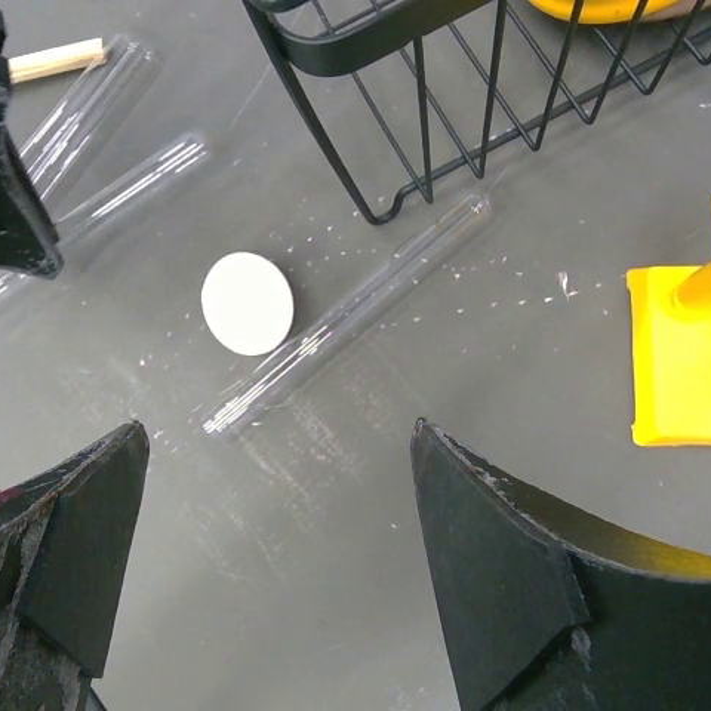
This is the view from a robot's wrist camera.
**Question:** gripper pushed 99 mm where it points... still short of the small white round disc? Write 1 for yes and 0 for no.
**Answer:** 1

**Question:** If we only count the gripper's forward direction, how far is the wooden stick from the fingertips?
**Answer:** 299 mm

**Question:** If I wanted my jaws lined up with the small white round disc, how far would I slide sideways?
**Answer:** 20 mm left

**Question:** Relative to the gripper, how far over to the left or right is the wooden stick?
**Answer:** 138 mm left

